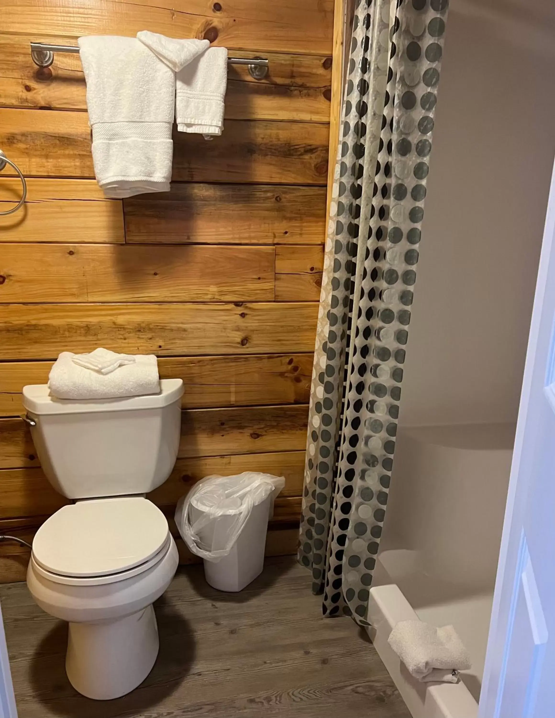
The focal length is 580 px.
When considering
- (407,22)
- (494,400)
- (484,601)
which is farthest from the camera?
(494,400)

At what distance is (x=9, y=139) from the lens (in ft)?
5.98

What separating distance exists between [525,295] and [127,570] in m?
1.80

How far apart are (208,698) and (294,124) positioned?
5.99 feet

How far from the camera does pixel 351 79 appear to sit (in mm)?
1773

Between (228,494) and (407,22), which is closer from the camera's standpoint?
(407,22)

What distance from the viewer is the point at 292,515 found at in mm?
2359

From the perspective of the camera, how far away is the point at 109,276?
1.98 meters

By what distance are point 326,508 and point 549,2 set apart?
1973 millimetres

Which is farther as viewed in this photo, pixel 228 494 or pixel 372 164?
pixel 228 494

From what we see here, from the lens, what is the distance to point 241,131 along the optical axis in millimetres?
1959

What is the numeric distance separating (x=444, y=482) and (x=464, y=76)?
1.45 m

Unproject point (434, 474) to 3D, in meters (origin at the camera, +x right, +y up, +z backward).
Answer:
(0.55, -0.41, -2.06)

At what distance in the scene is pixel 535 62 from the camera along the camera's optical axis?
2.13 m

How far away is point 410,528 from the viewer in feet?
6.86

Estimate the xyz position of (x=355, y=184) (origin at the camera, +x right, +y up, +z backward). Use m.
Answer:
(0.24, 0.54, -1.81)

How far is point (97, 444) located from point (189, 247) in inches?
28.7

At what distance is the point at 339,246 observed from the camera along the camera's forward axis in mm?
1869

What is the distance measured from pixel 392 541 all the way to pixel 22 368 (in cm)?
143

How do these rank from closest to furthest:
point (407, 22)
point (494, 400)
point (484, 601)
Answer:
point (407, 22)
point (484, 601)
point (494, 400)

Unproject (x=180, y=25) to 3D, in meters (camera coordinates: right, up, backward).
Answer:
(-0.31, 1.05, -1.84)

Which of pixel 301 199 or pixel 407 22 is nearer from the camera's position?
pixel 407 22

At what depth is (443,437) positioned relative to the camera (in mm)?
2168
